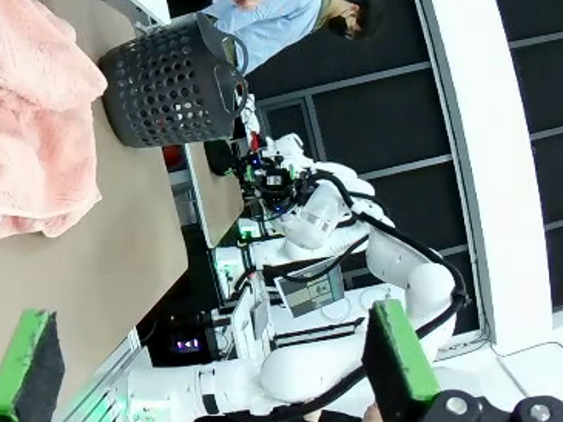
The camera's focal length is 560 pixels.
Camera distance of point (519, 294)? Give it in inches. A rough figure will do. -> 188 inches from the camera.
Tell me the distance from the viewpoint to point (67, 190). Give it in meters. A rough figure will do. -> Maybe 0.63 meters.
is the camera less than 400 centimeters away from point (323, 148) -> Nope
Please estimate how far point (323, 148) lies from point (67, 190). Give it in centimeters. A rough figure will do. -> About 454 centimeters, straight-line.
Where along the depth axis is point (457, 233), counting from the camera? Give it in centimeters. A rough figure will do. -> Roughly 511 centimeters from the viewpoint.
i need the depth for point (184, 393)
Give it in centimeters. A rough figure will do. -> 108 centimeters from the camera.
